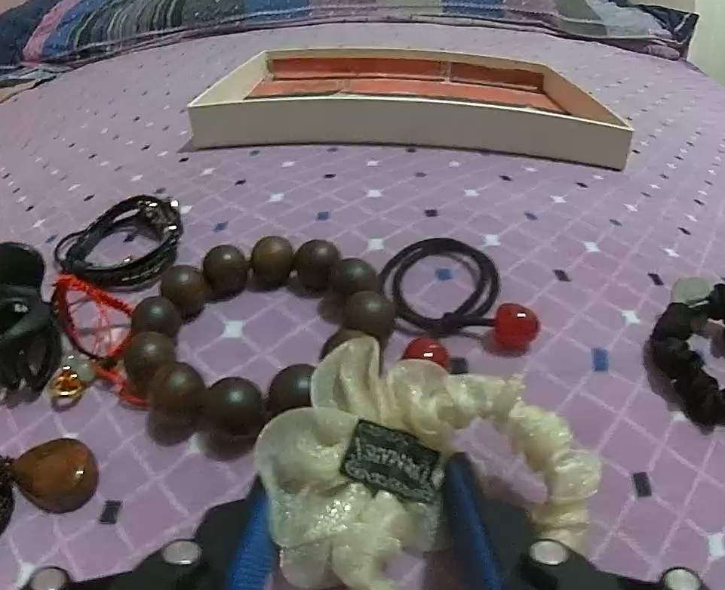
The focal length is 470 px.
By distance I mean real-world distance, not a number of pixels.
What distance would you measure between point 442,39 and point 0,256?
0.83 meters

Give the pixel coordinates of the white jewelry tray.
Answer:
(406, 131)

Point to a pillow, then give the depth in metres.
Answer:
(285, 10), 0.979 metres

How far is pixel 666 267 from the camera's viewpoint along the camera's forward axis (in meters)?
0.20

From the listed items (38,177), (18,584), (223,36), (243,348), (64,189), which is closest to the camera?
(18,584)

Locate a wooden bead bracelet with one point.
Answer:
[241, 339]

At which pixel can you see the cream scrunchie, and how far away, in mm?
[422, 452], 103 mm

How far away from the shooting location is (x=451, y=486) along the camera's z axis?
9.6 centimetres

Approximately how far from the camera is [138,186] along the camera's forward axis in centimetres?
27.4

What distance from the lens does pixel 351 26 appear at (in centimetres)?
91.8

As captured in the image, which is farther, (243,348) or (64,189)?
(64,189)

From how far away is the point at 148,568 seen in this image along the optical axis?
0.211ft

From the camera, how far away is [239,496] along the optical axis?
4.57 inches

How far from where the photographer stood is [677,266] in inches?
7.88

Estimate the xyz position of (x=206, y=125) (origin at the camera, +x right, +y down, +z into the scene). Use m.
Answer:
(-0.113, -0.126, 0.311)

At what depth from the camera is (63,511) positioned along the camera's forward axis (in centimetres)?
11.0

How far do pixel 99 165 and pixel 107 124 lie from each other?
14.7 centimetres

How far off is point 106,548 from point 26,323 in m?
0.09

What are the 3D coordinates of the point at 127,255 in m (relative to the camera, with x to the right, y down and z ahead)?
(-0.119, -0.022, 0.214)

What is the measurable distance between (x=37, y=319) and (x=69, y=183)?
204mm

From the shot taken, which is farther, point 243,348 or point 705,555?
point 243,348
